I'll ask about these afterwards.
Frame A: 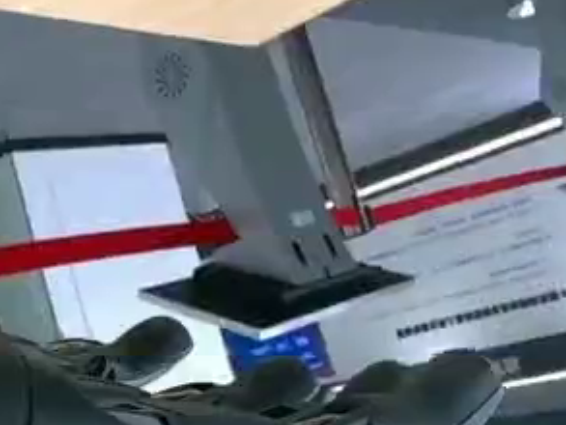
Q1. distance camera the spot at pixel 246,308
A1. Around 5.0 feet.

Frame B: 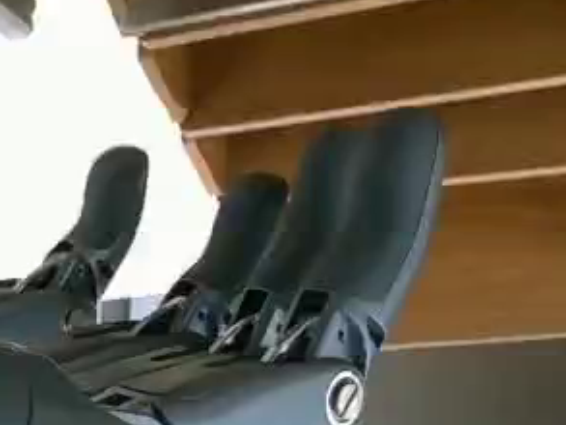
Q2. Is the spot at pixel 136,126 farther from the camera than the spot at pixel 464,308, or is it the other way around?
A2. My answer is the spot at pixel 136,126.

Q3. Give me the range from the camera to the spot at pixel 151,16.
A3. The camera is 0.5 feet from the spot at pixel 151,16.

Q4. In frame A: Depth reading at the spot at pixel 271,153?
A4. Depth: 5.5 feet.

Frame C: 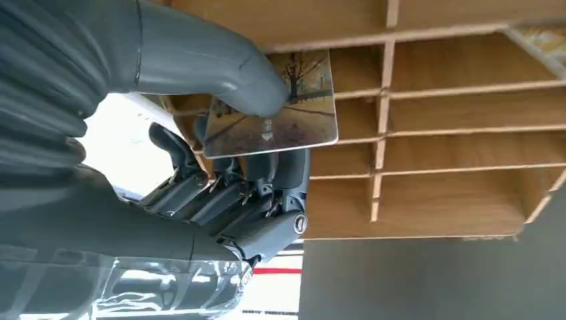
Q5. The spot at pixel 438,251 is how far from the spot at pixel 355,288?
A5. Roughly 0.3 feet in a straight line.

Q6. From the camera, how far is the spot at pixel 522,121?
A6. I'd say 0.5 feet.

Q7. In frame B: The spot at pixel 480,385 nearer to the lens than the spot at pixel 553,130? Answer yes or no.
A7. No

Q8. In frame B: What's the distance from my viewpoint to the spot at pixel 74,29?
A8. Close to 1.1 feet.

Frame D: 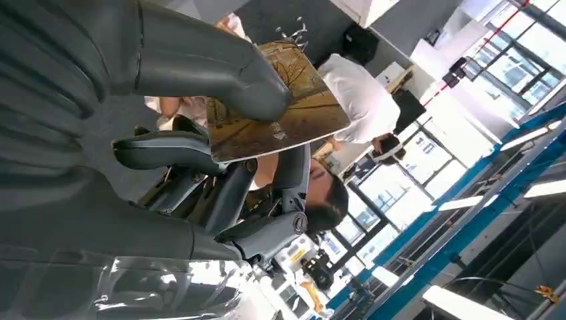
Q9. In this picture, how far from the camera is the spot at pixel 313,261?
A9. Roughly 6.8 feet from the viewpoint.

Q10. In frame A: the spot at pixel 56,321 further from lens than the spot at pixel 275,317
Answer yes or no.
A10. Yes

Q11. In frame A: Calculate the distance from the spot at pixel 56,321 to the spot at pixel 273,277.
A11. Close to 7.1 feet.

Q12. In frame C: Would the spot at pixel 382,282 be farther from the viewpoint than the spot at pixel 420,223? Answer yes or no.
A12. Yes

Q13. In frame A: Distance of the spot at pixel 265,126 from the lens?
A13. 5.5 feet or so.

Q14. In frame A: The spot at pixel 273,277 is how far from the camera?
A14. It's roughly 5.3 feet from the lens.

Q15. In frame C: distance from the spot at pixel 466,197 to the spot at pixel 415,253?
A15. That's roughly 0.4 feet.

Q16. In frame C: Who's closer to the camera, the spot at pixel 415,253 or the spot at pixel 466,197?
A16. Closer: the spot at pixel 466,197

